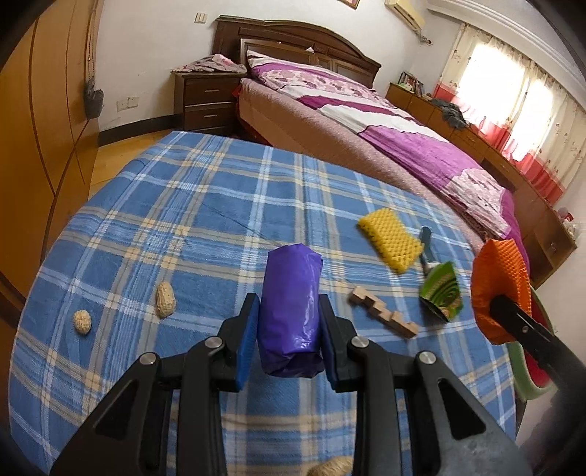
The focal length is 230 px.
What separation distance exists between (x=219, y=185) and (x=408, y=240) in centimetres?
23.8

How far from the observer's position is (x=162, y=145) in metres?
0.280

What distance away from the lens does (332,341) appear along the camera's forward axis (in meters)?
0.082

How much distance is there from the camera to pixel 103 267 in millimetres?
144

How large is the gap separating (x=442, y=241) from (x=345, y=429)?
309 mm

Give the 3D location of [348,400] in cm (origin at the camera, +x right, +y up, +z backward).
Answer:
(4.2, -11.4, -13.0)

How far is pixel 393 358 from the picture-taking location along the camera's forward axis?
0.071 metres

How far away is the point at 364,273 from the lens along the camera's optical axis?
21.6 centimetres

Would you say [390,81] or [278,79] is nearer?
[278,79]

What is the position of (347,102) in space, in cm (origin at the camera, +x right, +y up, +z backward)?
(37.9, 93.6, -126.3)

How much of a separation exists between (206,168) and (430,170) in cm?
79.1

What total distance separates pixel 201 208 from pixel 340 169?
0.776 ft

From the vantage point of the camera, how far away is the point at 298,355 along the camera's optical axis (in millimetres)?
91

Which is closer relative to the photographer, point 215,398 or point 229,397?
point 215,398

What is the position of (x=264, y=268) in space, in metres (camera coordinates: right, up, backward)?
(-0.022, -0.023, -0.191)

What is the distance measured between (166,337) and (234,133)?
5.675 feet

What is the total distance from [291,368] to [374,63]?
317.5 cm

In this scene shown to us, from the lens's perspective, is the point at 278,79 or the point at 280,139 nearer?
the point at 280,139

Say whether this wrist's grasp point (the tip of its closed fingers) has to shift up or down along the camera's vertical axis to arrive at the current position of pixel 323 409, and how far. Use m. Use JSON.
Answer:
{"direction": "down", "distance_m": 0.080}

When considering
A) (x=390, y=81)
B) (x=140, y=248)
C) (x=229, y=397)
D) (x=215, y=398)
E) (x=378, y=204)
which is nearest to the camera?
(x=215, y=398)

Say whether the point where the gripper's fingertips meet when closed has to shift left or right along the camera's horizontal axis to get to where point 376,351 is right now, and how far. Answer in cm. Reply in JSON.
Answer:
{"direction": "right", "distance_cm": 3.2}

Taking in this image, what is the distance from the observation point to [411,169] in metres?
0.728

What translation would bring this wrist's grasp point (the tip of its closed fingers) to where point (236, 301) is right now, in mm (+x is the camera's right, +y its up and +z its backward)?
(-41, -11, -34)

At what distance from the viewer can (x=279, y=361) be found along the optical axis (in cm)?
9.0

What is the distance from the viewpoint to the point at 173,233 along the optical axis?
18.9 centimetres

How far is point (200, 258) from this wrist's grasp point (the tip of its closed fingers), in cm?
9.3

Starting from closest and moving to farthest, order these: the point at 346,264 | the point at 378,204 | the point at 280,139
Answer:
1. the point at 346,264
2. the point at 378,204
3. the point at 280,139
